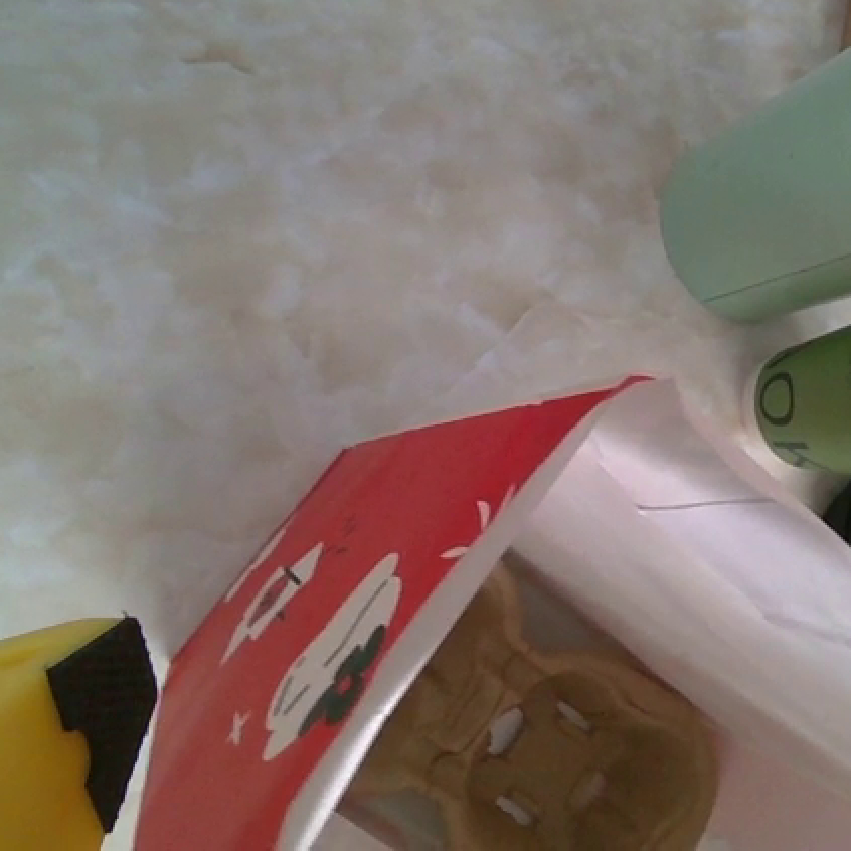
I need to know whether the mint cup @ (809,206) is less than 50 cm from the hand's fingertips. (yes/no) yes
